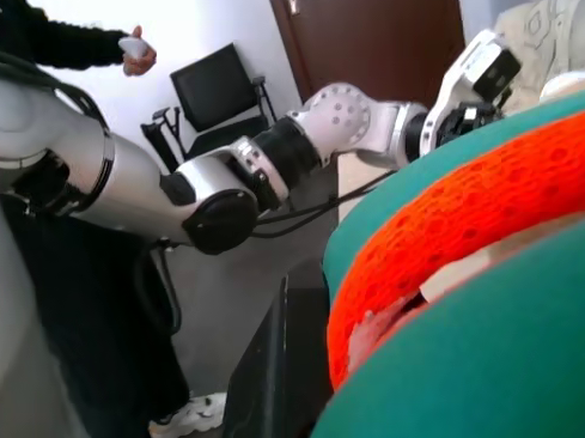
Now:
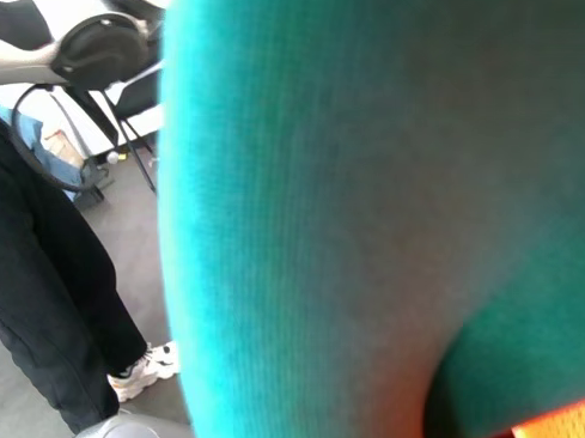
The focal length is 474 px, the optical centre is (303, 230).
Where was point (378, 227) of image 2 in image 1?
out of view
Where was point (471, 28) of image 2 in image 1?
out of view
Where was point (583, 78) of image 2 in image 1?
out of view
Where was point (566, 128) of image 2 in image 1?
out of view
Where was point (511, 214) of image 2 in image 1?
out of view
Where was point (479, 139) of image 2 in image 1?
out of view
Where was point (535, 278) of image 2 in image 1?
out of view
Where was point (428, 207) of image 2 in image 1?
out of view
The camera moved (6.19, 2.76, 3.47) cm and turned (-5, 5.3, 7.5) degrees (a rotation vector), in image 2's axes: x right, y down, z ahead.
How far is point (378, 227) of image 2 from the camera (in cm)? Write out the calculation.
In image 1: out of view, so can't triangulate
Estimated depth ≈ 5.5 cm
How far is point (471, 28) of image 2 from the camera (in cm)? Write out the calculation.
In image 1: out of view, so can't triangulate
Estimated depth ≈ 4.9 cm
